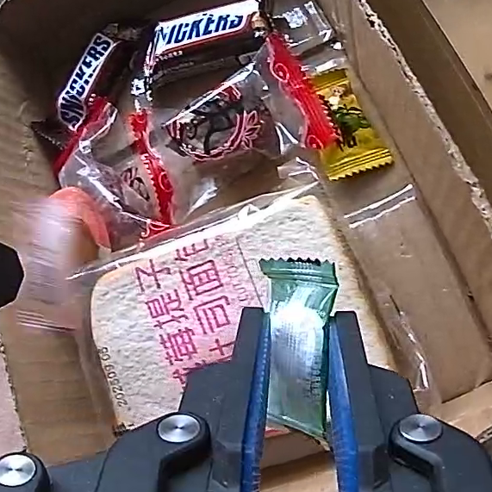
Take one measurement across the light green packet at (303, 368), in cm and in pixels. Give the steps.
True size ≈ 4.4 cm
Opposite edges: (298, 258), (307, 435)
Size in pixels = √((307 − 298)² + (435 − 258)²) = 177 px
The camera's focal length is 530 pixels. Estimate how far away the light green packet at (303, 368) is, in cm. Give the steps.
Distance from the camera = focal length × true size ÷ size in pixels = 530 × 4.4 ÷ 177 = 13.2 cm
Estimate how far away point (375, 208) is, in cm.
21.5
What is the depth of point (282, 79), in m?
0.222
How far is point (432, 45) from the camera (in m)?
0.560
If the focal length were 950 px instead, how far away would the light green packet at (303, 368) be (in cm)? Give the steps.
Distance from the camera = focal length × true size ÷ size in pixels = 950 × 4.4 ÷ 177 = 23.6 cm
